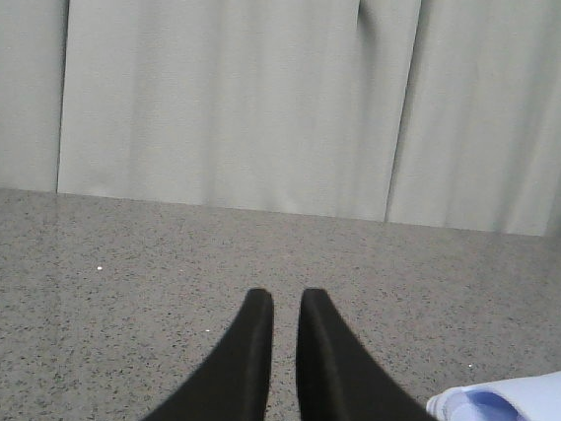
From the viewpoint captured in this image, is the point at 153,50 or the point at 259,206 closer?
the point at 153,50

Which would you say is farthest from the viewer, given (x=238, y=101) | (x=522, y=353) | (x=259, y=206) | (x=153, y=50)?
(x=259, y=206)

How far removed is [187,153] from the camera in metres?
0.61

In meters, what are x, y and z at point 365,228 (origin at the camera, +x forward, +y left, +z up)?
(0.649, -0.113, -0.024)

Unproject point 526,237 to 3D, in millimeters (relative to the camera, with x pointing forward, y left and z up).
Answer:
(722, -365, -39)

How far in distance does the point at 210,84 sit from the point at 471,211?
0.43 m

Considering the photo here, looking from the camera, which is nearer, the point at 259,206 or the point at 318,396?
the point at 318,396

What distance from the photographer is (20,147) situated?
575 millimetres

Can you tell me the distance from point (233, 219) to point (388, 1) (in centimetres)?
33.2

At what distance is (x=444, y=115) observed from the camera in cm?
64.5

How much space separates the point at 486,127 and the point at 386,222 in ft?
0.66

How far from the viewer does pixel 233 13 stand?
58.4 centimetres

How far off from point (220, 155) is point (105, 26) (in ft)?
0.67

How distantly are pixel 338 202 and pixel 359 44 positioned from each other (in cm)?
21.1

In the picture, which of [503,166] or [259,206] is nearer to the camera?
[259,206]

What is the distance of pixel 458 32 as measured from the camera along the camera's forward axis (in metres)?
0.61

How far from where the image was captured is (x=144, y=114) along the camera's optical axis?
1.900ft

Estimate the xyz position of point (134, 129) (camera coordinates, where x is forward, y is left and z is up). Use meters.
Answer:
(0.582, 0.175, 0.097)

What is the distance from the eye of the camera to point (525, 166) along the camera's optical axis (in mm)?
701

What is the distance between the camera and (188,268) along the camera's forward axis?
47.2cm

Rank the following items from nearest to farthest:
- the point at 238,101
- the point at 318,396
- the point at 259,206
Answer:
the point at 318,396
the point at 238,101
the point at 259,206

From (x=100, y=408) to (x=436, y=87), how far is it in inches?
20.91

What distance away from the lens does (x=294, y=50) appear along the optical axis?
1.962 ft
